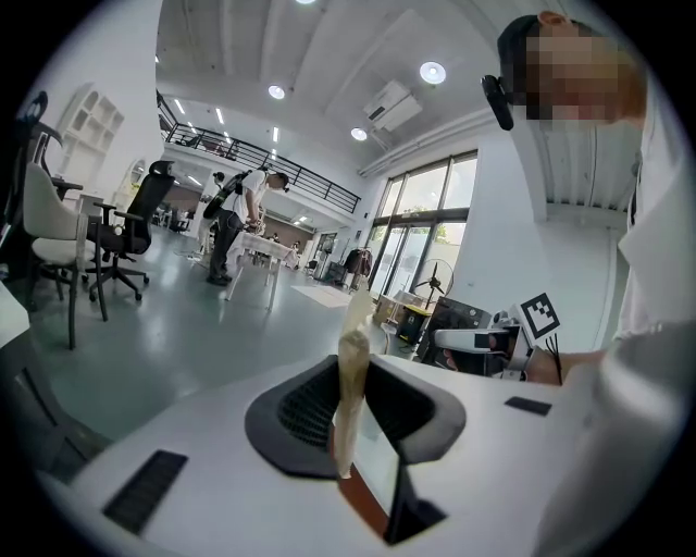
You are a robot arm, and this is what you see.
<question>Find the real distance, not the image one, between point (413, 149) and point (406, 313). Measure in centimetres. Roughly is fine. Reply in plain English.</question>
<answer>Between point (413, 149) and point (406, 313), the distance is 444 centimetres.</answer>
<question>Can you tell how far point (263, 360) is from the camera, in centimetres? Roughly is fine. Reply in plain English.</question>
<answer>The estimated depth of point (263, 360) from the camera is 92 centimetres.</answer>
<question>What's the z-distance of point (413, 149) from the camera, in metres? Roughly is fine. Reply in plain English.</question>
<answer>The z-distance from the camera to point (413, 149) is 3.73 metres.</answer>
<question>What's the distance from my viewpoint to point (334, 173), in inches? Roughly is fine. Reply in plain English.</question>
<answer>From where the picture was taken, point (334, 173) is about 221 inches away.</answer>
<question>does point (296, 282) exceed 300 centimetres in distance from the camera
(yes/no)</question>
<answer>Yes.</answer>
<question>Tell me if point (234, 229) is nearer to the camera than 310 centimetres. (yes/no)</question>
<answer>Yes.</answer>
